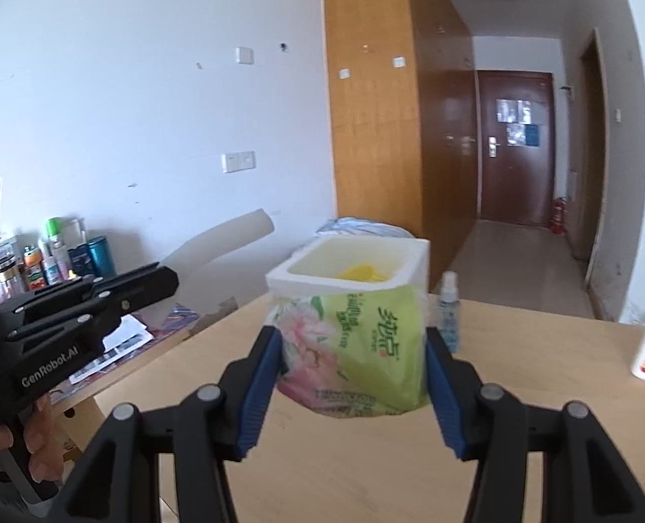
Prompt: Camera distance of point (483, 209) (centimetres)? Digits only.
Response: 367.8

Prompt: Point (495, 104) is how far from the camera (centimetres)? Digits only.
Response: 308.3

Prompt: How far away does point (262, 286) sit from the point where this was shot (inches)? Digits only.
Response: 62.6

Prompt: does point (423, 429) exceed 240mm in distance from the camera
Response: yes

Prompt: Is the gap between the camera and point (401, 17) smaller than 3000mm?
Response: yes

